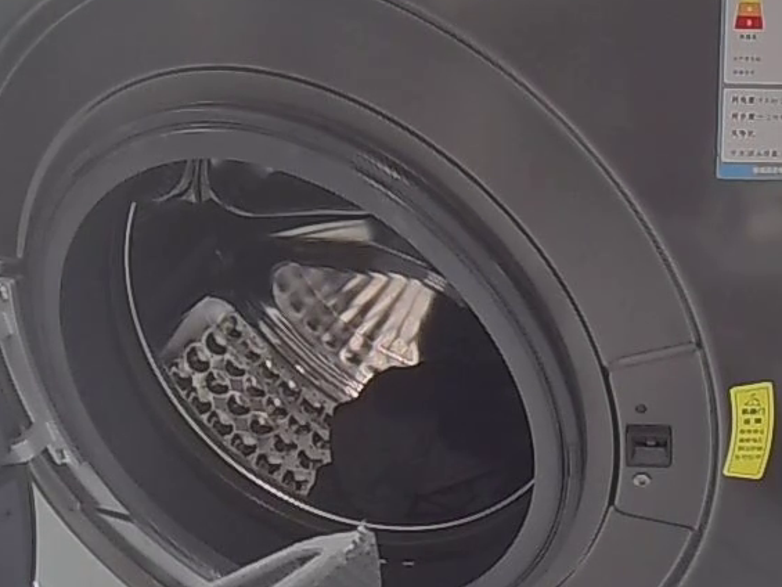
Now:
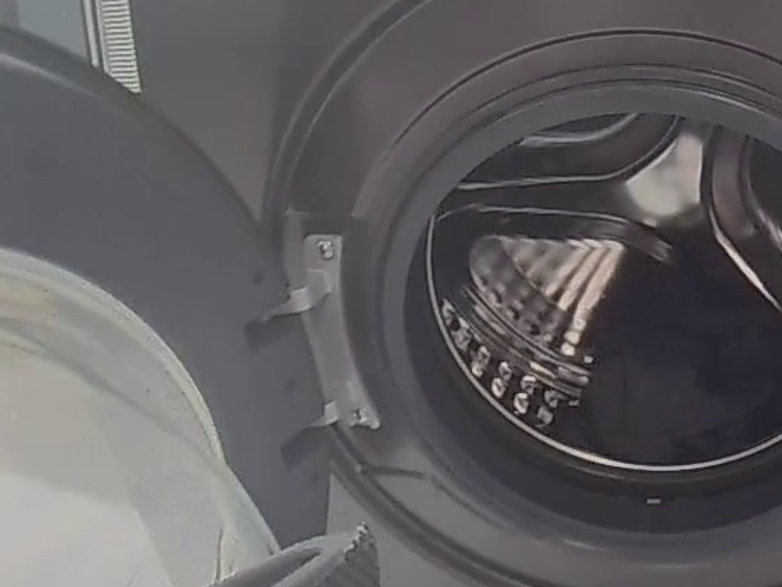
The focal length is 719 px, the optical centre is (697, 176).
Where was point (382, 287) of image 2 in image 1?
[46, 330]
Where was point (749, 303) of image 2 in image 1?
hidden
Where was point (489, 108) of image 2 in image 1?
[88, 155]
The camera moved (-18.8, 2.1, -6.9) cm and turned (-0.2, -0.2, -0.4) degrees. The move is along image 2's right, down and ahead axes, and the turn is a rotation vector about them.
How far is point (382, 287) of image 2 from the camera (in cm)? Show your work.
In image 1: (46, 330)
Lens distortion: too large to triangulate
Depth ≈ 38.9 cm
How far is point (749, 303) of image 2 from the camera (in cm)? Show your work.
In image 1: hidden, so can't triangulate
Depth ≈ 61.2 cm
